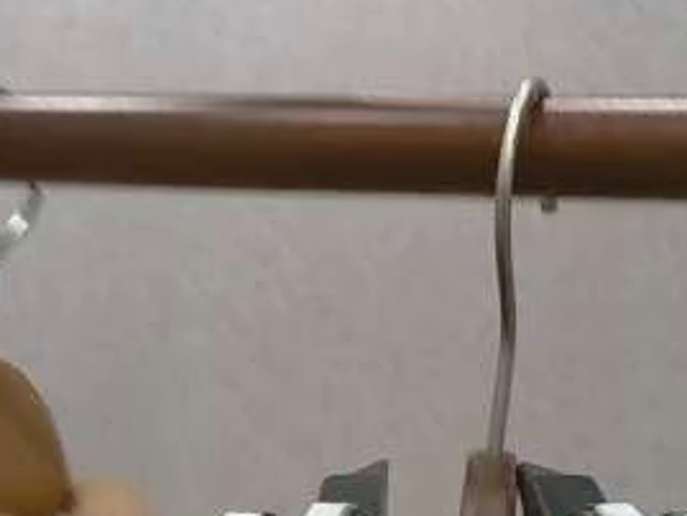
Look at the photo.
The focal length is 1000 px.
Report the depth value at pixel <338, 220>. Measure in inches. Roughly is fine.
72 inches
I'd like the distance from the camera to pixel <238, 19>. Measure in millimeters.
1864 millimeters
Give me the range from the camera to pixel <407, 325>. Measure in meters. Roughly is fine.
1.80 meters
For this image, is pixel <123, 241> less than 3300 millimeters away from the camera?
Yes
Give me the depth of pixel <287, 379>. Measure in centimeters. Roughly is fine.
178 centimeters
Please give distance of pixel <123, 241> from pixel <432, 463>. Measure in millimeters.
677 millimeters
